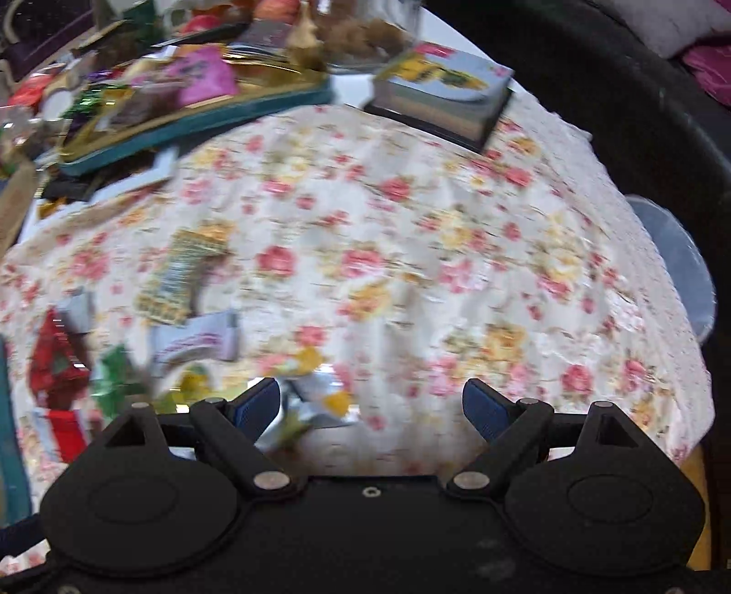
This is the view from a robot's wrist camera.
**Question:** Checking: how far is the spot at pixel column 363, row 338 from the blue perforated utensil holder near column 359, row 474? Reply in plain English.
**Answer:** This image doesn't seem to have a blue perforated utensil holder in it.

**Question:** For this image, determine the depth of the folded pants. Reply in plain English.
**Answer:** I don't see the folded pants anywhere in the frame.

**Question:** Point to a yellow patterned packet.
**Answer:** column 182, row 273

